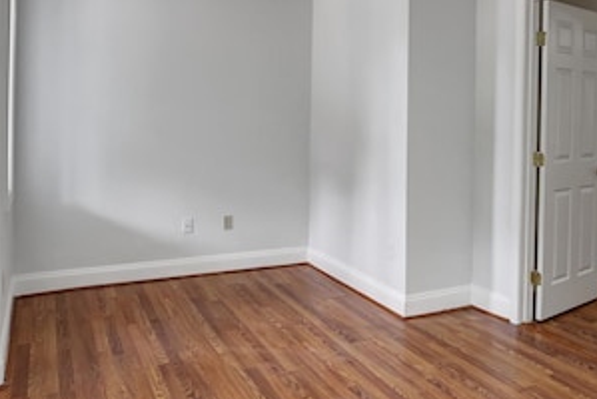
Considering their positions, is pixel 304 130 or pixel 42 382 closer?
pixel 42 382

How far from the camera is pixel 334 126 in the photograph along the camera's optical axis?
4615 mm

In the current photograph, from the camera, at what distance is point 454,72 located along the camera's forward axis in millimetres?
3685

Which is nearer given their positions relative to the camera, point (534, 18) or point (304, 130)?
point (534, 18)

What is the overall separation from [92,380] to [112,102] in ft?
6.87

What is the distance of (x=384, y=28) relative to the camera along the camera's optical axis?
382 centimetres

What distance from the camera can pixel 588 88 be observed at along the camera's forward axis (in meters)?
3.67

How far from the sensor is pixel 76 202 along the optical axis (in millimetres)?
4384

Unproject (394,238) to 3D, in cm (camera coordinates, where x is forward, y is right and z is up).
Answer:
(386, 66, -25)

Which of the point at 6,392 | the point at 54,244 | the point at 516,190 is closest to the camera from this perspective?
the point at 6,392

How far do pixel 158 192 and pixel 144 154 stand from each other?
315 millimetres

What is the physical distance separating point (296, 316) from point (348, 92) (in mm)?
1700

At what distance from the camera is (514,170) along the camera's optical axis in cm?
352

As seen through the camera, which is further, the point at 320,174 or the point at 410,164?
the point at 320,174

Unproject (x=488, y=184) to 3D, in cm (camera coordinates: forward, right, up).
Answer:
(374, 129, 11)

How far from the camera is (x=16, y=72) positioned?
4072 millimetres

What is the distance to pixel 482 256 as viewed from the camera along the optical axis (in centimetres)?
387

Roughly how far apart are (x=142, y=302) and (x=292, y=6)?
2616 mm

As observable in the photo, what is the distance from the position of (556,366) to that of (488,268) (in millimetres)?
902

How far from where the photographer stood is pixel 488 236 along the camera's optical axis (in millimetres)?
3803

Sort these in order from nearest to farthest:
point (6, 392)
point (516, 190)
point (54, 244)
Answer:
point (6, 392)
point (516, 190)
point (54, 244)

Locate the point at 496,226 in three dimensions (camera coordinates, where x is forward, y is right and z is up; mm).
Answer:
(3730, 1331, -170)

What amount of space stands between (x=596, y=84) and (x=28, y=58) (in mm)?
3988
